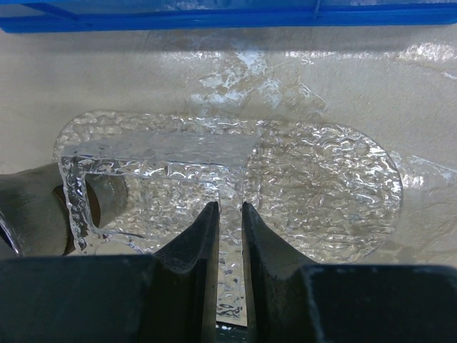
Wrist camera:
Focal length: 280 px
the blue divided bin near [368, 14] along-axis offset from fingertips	94 mm
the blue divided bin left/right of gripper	right
